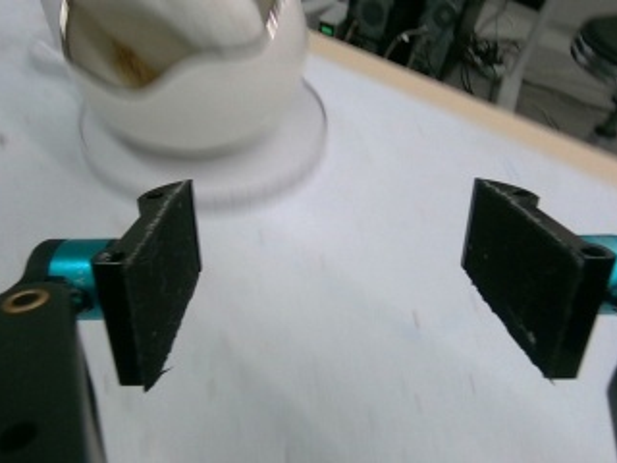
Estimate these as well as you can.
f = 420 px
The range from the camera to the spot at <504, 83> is 149.5 centimetres.
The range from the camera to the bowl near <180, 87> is 19.0 centimetres.
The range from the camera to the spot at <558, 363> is 8.3 centimetres.
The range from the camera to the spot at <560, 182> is 30.0 centimetres.
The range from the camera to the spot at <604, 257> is 7.5 centimetres.
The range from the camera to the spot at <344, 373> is 18.9 centimetres.
